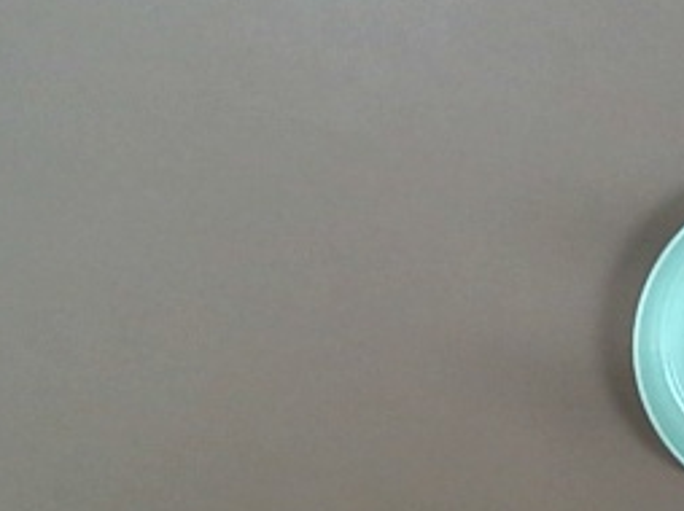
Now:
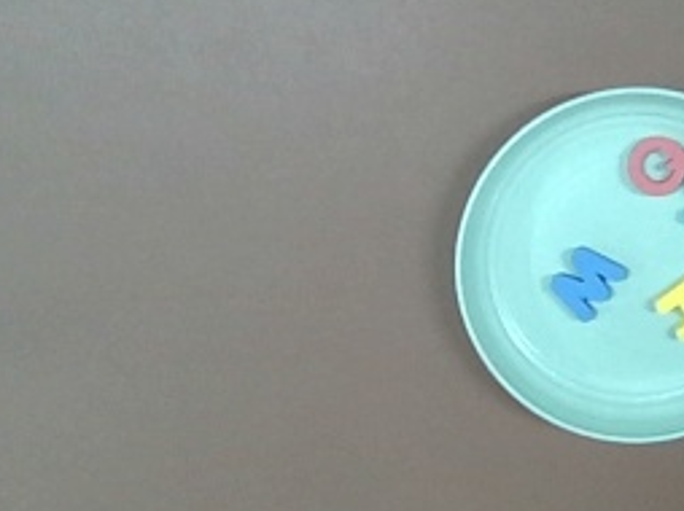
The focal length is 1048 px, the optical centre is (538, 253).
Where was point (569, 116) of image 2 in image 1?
out of view
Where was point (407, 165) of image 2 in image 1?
[617, 185]
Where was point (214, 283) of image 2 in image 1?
[394, 243]
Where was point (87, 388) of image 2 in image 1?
[236, 309]
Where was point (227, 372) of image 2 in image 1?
[378, 331]
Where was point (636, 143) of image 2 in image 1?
out of view
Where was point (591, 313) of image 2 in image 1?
out of view
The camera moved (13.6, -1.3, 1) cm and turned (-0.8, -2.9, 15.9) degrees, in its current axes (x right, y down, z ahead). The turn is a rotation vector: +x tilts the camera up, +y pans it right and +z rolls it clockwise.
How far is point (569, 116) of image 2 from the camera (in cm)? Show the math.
Match in image 1: out of view, so can't triangulate
Estimated depth ≈ 56.5 cm
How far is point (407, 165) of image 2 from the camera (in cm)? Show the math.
Match in image 1: (617, 185)
Lens distortion: small
Without the rotation = (617, 185) rotated by (0.8, 2.9, -15.9) degrees = (646, 144)
Parallax in x = 646 - 407 = 239 px
Pixels from centre = 646 - 538 = 108 px
Depth = (focal length · move right - pixels from centre · move ahead) / parallax = (1048 · 13.6 - 108 · 1) / 239 = (14252.8 - 108) / 239 = 14144.8 / 239 = 59.2 cm
